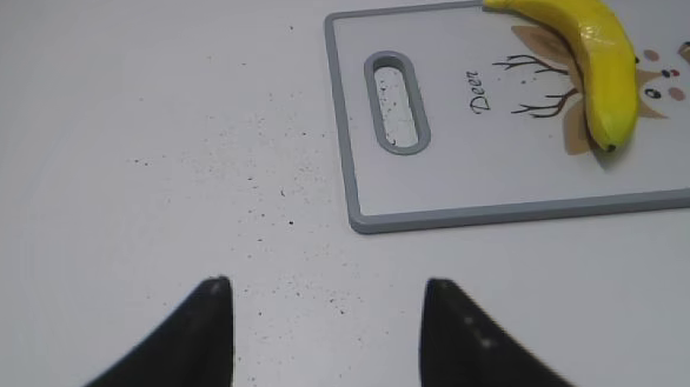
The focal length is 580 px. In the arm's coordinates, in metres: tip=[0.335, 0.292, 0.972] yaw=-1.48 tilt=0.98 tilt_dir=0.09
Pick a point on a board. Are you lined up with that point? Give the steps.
Board: at (431, 192)
Where the gripper would land if it went straight down: below the image
Error right in the image ≈ 0.076 m
Error up in the image ≈ 0.177 m
Image right, in the arm's axes = (cos(yaw), sin(yaw)) = (cos(-1.48), sin(-1.48)) = (0.091, -0.996)
Image up, in the arm's axes = (-sin(yaw), cos(yaw)) = (0.996, 0.091)
Move = error right × image right + error up × image up = 0.076 × (0.091, -0.996) + 0.177 × (0.996, 0.091) = (0.183, -0.060) m
Goal = tip + move = (0.335, 0.292) + (0.183, -0.060) = (0.518, 0.232) m
Length of the move = √(0.183² + (-0.060)²) = 0.193 m
Lined up (within 0.02 m)? 0.193 ≥ 0.02, so no
